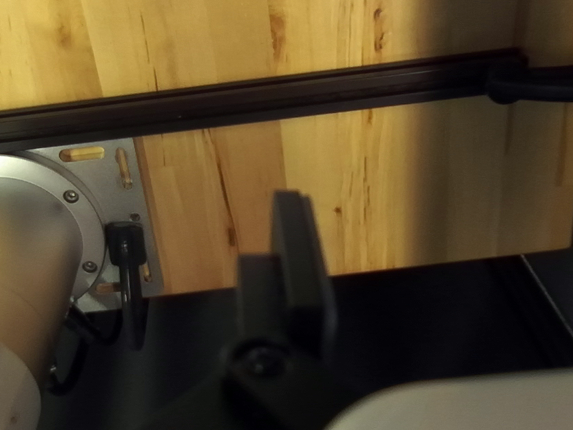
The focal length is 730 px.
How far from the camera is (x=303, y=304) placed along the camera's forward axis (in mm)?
110

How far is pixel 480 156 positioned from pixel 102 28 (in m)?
0.251

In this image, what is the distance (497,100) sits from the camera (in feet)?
1.448

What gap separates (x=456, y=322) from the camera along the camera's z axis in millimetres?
651

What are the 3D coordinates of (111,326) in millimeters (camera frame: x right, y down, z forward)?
(-129, 82, 525)

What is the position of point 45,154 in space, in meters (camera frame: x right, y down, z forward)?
(-0.153, -0.039, 0.451)

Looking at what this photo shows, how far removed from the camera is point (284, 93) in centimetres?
44.6

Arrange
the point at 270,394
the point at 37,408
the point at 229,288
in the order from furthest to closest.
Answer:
the point at 229,288, the point at 37,408, the point at 270,394

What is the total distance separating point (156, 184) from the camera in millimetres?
473

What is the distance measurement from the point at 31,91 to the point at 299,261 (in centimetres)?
36.3

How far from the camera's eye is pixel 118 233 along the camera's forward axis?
0.482 metres

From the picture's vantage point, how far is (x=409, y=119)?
46.8 centimetres

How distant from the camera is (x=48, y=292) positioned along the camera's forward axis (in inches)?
15.16

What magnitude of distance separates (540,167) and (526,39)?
0.090 m

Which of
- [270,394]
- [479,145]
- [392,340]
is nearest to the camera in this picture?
[270,394]

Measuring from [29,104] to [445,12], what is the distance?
25.4 cm

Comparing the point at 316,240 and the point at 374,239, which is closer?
the point at 316,240

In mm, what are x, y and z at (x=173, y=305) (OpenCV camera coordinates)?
(-93, 74, 590)

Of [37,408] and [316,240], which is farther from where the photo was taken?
[37,408]

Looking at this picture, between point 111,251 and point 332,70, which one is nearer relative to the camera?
point 332,70

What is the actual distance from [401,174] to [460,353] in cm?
20.3

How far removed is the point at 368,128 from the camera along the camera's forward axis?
468 millimetres

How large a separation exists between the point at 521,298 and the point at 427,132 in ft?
0.961
